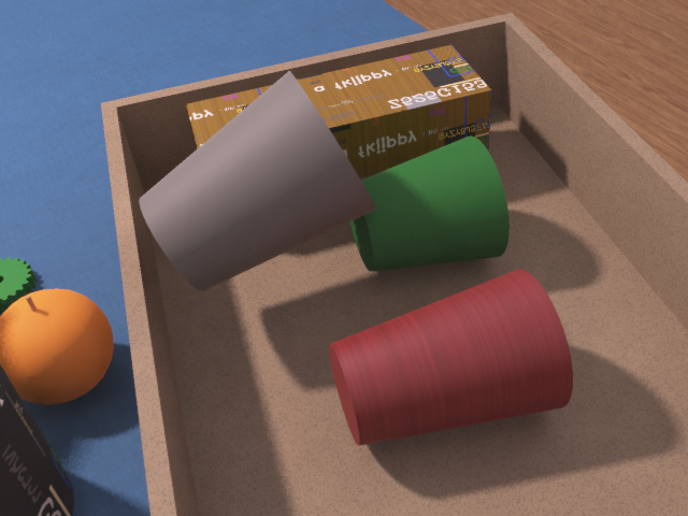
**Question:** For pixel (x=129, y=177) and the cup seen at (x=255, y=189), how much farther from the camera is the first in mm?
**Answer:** 100

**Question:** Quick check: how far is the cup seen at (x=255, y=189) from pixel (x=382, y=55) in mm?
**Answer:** 217

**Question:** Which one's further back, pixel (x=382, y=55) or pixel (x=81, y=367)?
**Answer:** pixel (x=382, y=55)

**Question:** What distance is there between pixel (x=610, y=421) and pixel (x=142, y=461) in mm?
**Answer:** 242

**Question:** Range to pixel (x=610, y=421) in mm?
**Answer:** 398

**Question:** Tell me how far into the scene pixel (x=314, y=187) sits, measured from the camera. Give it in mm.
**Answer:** 381

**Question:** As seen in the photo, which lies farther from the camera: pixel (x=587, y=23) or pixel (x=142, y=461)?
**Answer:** pixel (x=587, y=23)

